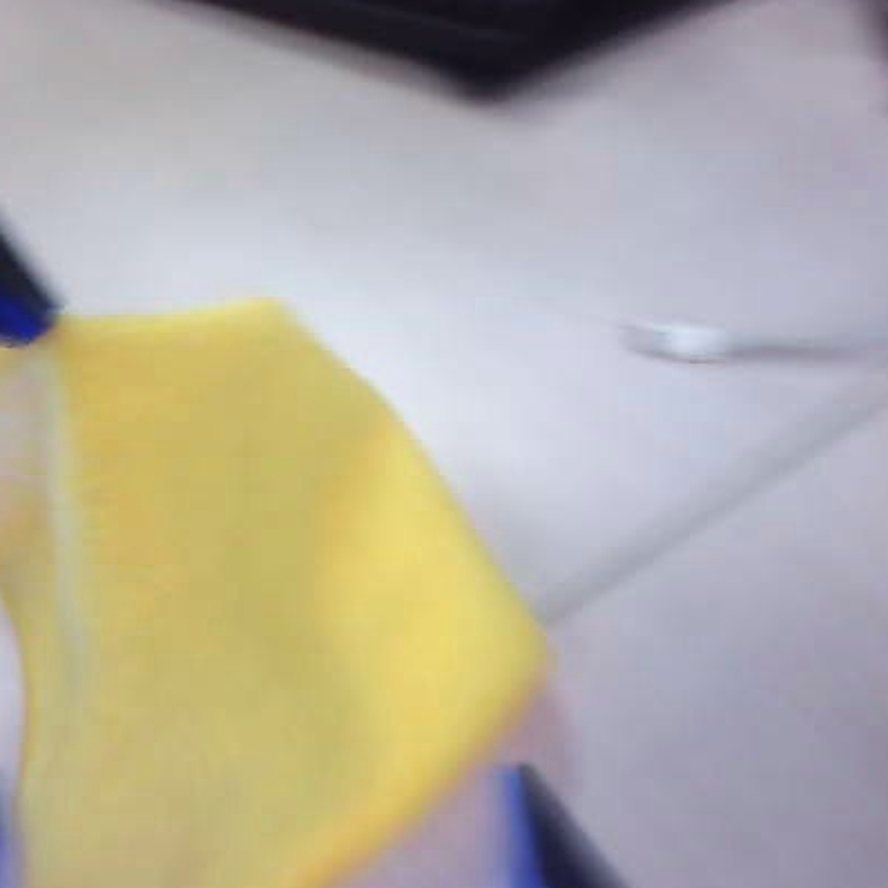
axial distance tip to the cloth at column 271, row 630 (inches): 5.4
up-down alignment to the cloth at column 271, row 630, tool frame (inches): down: 4.7
